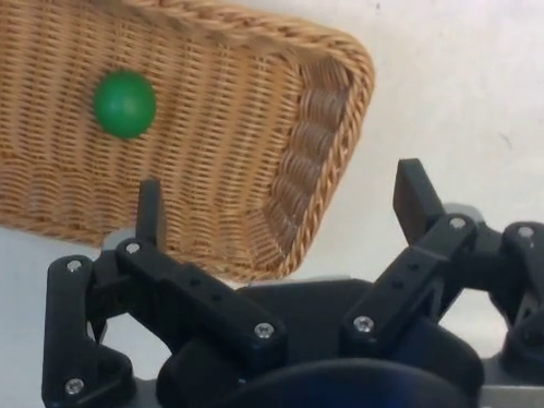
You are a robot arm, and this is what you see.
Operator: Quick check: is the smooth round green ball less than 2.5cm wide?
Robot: no
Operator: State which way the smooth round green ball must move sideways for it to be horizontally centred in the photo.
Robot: right
